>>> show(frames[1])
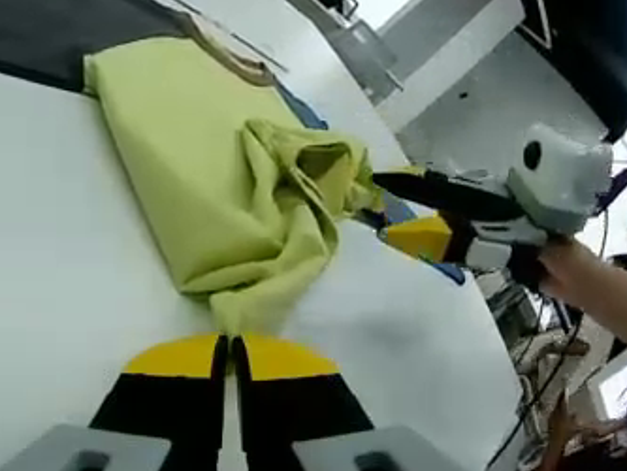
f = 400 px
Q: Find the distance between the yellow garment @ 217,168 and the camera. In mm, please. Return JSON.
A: {"value_mm": 215}
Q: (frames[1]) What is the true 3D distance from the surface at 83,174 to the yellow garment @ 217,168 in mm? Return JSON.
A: {"value_mm": 79}
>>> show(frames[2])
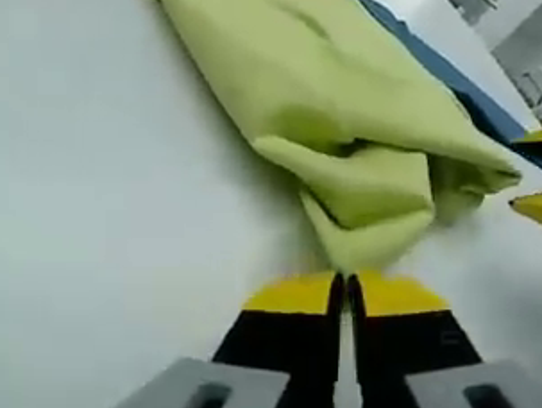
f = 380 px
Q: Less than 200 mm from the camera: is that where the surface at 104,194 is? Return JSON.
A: {"value": true}
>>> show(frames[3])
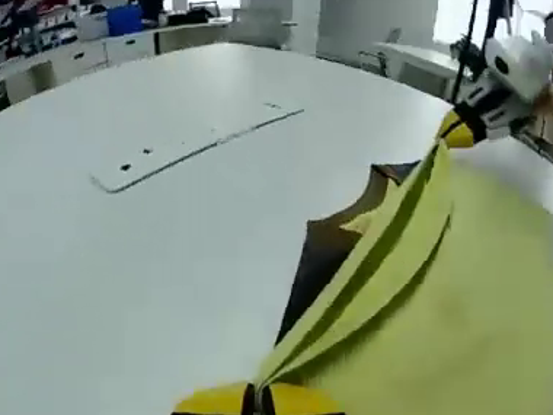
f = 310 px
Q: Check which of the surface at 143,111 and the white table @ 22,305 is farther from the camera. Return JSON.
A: {"value": "surface at 143,111"}
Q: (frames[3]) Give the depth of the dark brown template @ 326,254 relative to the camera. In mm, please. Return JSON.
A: {"value_mm": 194}
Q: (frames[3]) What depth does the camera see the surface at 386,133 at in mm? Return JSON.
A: {"value_mm": 395}
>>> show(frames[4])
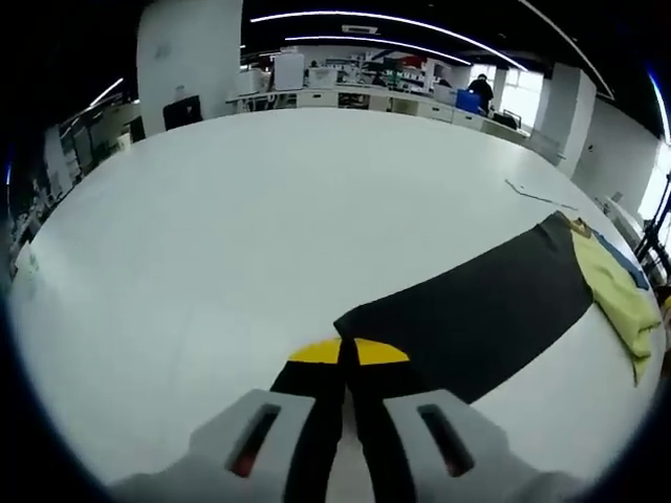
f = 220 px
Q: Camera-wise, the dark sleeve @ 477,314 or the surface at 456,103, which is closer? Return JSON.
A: {"value": "dark sleeve @ 477,314"}
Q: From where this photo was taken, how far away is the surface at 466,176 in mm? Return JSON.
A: {"value_mm": 319}
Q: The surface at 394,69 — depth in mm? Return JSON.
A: {"value_mm": 4084}
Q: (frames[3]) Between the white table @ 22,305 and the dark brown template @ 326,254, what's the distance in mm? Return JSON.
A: {"value_mm": 203}
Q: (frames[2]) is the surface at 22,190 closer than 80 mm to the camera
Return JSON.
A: {"value": false}
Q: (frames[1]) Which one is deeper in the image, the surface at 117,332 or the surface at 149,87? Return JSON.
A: {"value": "surface at 149,87"}
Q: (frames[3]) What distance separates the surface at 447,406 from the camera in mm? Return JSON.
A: {"value_mm": 109}
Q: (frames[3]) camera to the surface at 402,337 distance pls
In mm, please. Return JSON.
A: {"value_mm": 142}
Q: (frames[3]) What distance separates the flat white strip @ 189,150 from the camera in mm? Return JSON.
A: {"value_mm": 297}
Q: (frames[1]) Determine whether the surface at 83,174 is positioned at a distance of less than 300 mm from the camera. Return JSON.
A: {"value": true}
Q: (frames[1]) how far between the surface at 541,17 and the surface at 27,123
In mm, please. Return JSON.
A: {"value_mm": 5131}
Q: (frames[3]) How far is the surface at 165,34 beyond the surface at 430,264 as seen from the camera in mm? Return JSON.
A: {"value_mm": 1909}
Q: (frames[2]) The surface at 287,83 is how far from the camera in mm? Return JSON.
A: {"value_mm": 173}
